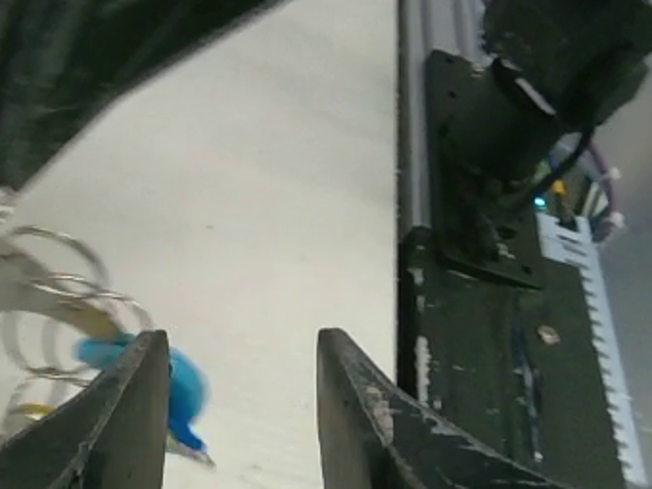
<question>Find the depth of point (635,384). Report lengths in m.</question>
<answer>Estimated at 0.435m.</answer>
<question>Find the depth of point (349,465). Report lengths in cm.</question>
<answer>I'd estimate 9.5cm.</answer>
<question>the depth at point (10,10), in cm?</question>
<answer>It's 12.0cm away.</answer>
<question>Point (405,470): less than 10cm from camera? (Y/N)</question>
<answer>Y</answer>
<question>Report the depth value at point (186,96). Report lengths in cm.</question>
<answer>The depth is 43.5cm.</answer>
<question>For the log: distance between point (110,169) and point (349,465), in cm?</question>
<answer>Just about 31.3cm.</answer>
